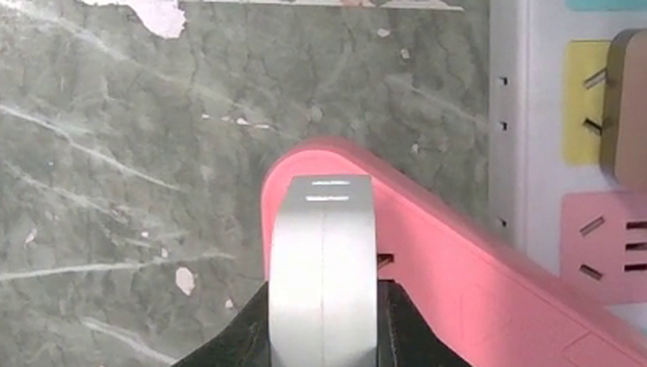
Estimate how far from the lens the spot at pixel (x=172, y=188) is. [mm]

215 mm

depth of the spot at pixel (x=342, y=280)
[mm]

105 mm

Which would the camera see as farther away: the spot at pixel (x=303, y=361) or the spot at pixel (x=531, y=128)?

The spot at pixel (x=531, y=128)

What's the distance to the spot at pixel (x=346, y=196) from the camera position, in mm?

122 mm

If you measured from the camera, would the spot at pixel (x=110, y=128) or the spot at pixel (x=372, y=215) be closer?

The spot at pixel (x=372, y=215)

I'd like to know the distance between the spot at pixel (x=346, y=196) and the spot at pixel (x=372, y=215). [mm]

11 mm

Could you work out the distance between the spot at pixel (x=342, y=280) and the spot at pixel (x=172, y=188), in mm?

121 mm

